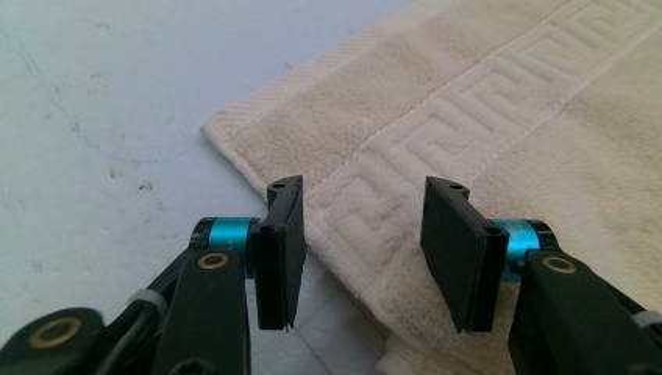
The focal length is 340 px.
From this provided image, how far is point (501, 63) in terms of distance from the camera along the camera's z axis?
0.175 m

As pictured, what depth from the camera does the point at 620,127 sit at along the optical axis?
16.1cm

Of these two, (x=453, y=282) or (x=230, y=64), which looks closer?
(x=453, y=282)

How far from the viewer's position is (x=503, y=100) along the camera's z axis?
0.163m

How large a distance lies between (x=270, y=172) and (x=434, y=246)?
7.1 cm

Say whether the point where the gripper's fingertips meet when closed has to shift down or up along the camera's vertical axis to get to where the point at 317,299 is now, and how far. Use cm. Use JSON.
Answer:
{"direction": "down", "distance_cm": 3.0}

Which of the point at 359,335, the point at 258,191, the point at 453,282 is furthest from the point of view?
the point at 258,191

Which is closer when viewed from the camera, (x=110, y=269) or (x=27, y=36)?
(x=110, y=269)

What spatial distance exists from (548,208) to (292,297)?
0.114m

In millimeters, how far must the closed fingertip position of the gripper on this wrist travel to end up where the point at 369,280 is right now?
25

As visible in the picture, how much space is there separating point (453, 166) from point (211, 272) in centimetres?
11.1

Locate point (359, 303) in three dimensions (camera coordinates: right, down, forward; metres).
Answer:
(0.010, 0.039, 0.114)

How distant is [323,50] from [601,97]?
0.142 metres

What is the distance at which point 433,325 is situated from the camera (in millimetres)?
112

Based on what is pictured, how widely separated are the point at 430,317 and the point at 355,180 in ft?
0.187

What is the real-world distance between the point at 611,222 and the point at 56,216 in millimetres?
212

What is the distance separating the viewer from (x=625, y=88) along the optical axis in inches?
6.86

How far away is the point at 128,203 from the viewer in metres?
0.124

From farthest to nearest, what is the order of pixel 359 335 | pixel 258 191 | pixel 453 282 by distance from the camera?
pixel 258 191 → pixel 359 335 → pixel 453 282

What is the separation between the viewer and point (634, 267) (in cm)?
12.7

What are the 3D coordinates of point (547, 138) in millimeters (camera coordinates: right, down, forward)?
(99, -23, 154)

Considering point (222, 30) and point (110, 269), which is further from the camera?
point (222, 30)

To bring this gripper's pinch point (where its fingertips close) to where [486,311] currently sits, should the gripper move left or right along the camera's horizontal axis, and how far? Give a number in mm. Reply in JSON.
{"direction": "right", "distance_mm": 25}

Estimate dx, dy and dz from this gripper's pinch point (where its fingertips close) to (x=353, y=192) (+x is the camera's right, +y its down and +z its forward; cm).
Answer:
(-0.1, -0.5, 2.0)

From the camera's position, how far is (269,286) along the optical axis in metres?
0.075

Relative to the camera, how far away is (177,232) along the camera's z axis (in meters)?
0.121

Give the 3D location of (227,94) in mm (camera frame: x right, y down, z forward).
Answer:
(-47, -42, 152)
